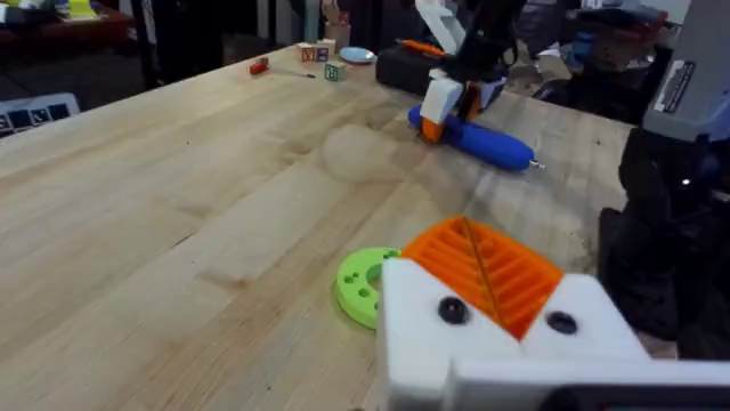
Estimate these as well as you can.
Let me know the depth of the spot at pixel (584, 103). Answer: 1.709 meters from the camera.
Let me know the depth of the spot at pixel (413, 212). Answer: 0.493 meters from the camera.
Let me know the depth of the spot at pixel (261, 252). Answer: 0.407 meters from the camera.
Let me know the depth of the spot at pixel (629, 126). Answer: 0.831 meters from the camera.
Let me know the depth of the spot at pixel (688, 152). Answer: 0.349 meters from the camera.
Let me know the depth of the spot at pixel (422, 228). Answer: 0.471 meters from the camera.
